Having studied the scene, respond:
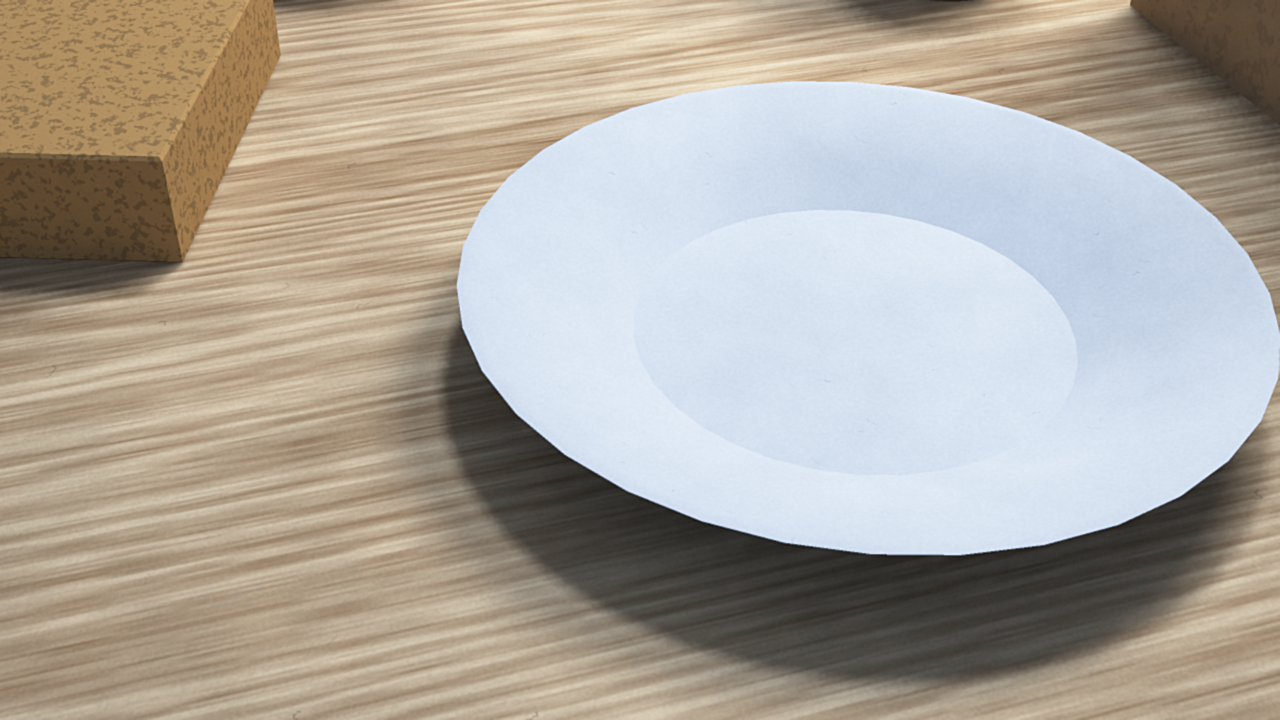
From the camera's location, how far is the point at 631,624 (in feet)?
0.880

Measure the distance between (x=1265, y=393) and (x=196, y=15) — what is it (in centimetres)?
27.1

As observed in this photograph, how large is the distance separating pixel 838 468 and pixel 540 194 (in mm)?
100

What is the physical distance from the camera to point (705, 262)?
13.79 inches

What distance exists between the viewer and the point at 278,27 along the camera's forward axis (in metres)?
0.452

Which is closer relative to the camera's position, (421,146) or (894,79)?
(421,146)

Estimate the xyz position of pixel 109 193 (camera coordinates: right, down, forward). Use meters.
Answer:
(-0.119, -0.037, 0.343)

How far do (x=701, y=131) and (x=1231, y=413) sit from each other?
146 millimetres

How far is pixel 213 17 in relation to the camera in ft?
1.290

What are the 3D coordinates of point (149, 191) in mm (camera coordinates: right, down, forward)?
(-110, -38, 342)

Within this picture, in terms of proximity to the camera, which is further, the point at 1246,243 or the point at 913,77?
the point at 913,77

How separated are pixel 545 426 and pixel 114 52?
17.2 cm

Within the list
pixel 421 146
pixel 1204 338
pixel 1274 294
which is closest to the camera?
pixel 1204 338

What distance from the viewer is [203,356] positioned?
1.074 feet

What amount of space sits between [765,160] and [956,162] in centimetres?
4.6

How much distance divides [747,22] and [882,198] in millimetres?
112

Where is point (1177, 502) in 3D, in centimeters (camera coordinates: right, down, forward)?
(10.3, 2.7, 29.5)

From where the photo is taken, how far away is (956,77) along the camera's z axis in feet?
1.418

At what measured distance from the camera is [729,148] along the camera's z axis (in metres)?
0.374

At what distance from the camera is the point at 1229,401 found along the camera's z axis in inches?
11.46

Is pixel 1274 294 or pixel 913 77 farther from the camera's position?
pixel 913 77

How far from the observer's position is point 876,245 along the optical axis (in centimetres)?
35.7

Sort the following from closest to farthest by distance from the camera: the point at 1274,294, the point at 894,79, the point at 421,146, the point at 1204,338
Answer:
the point at 1204,338
the point at 1274,294
the point at 421,146
the point at 894,79
